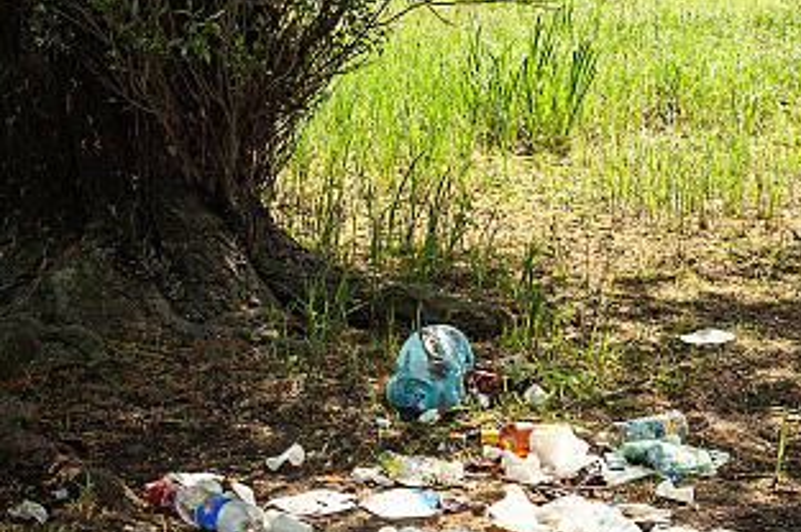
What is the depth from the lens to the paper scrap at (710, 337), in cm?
595.9
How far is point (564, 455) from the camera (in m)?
4.64
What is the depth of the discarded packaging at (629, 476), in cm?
457.4
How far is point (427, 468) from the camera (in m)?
4.54
